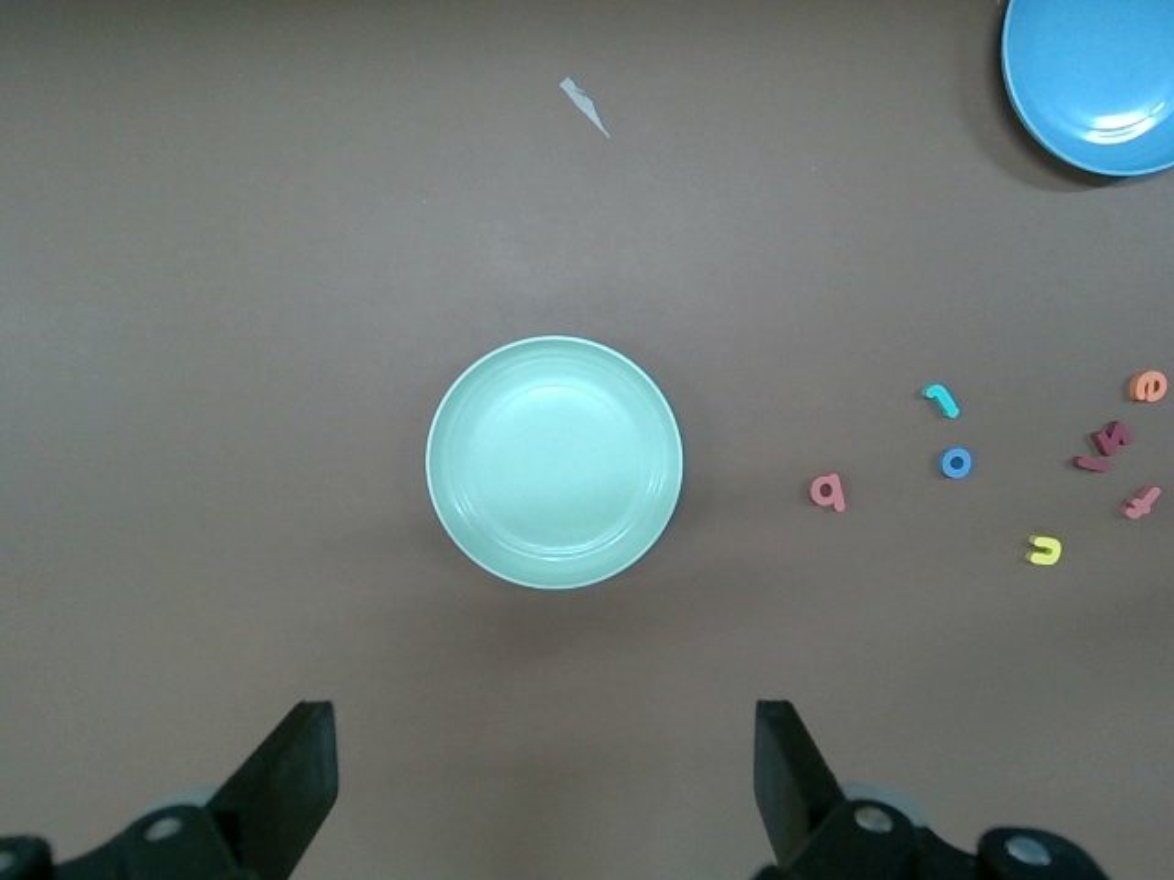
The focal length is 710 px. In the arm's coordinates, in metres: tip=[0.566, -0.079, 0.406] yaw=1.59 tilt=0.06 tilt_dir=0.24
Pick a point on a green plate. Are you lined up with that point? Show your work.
Green plate: at (556, 457)
Going straight down, the gripper lands at: (572, 449)
Error right in the image: about -0.013 m
Error up in the image: about -0.006 m
Image right, in the arm's axes = (cos(yaw), sin(yaw)) = (cos(1.59), sin(1.59)) = (-0.019, 1.000)
Image up, in the arm's axes = (-sin(yaw), cos(yaw)) = (-1.000, -0.019)
Move = error right * image right + error up * image up = -0.013 * (-0.019, 1.000) + (-0.006) * (-1.000, -0.019) = (0.006, -0.013) m
New position = tip + move = (0.566, -0.079) + (0.006, -0.013) = (0.572, -0.092) m
Distance to move = sqrt(0.006^2 + (-0.013)^2) = 0.014 m
Lined up (within 0.02 m)? 0.014 < 0.02, so yes
